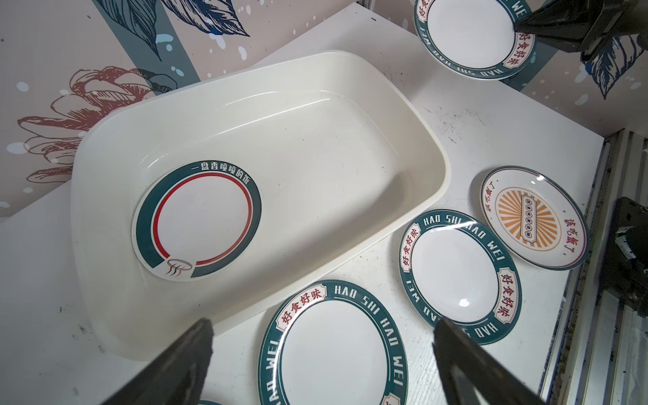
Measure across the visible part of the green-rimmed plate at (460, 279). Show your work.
True span ≈ 18.0 cm
Edges: (399, 251), (521, 297)
Span in the image = √((521 − 399)² + (297 − 251)²) = 130 px
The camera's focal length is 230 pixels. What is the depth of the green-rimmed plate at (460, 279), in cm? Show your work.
Distance from the camera = focal length × true span ÷ span in the image = 230 × 18.0 ÷ 130 = 31.8 cm
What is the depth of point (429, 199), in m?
0.300
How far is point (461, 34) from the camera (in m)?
0.340
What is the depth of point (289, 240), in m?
0.349
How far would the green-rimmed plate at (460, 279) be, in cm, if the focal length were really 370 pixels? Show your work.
Distance from the camera = focal length × true span ÷ span in the image = 370 × 18.0 ÷ 130 = 51.2 cm
